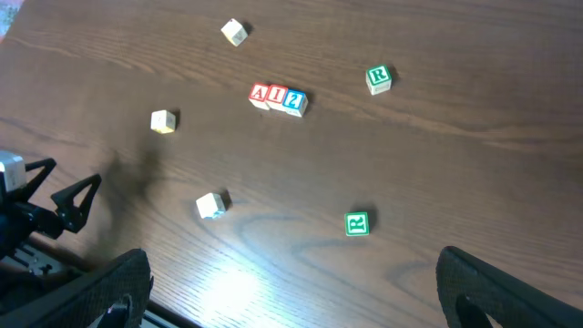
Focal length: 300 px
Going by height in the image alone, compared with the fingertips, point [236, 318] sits lower.
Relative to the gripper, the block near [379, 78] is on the right.
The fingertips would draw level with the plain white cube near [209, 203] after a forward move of 32 centimetres.
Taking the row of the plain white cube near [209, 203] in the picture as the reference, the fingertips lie below it.
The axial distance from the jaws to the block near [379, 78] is 38 centimetres.
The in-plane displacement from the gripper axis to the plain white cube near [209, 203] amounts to 12 centimetres left and 18 centimetres down.
